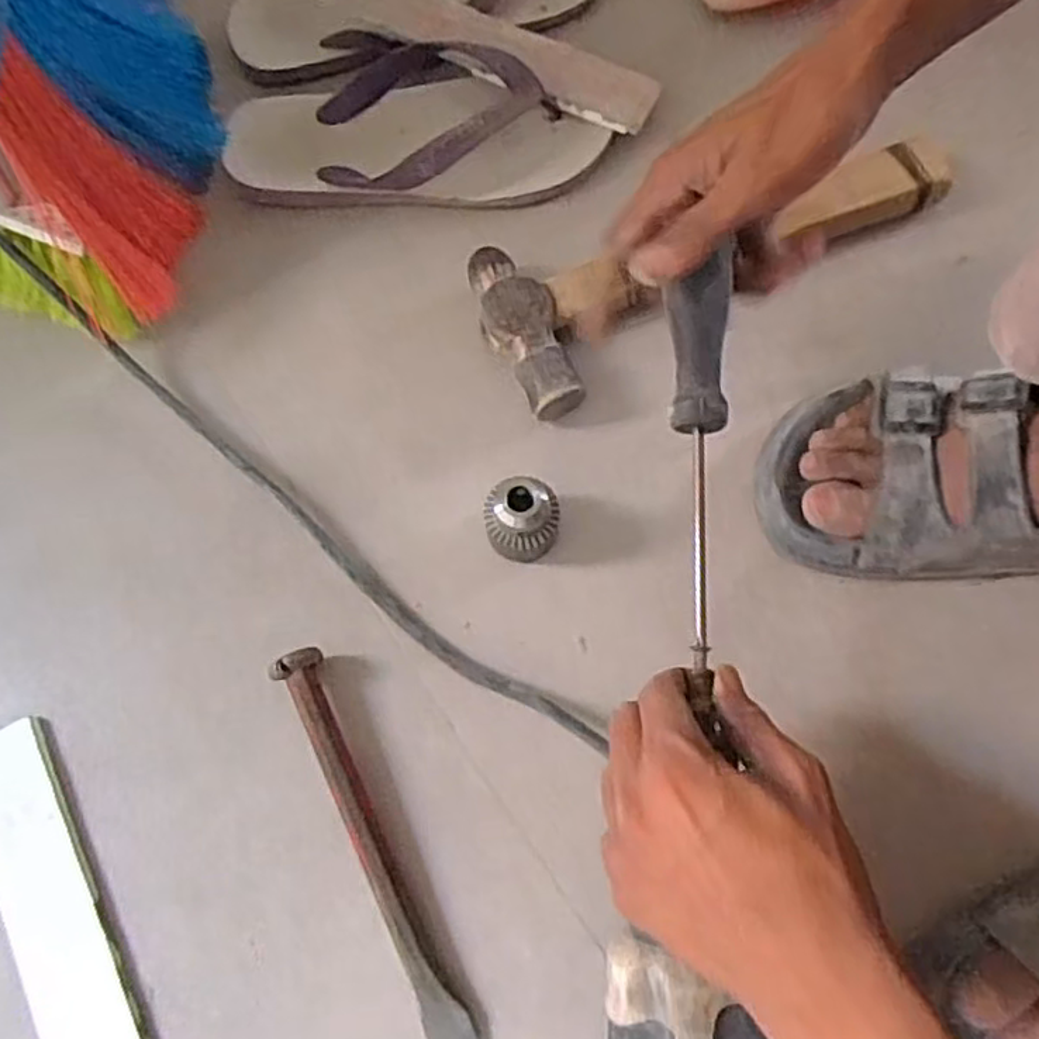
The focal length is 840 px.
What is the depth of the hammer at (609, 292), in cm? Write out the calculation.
Edges: (520, 388), (933, 149)
True size across the view: about 28.3 cm
Size in the image = sqrt((933 - 520)^2 + (388 - 149)^2) = 477 px
Depth = focal length * true size / size in the image = 840 * 28.3 / 477 = 49.8 cm
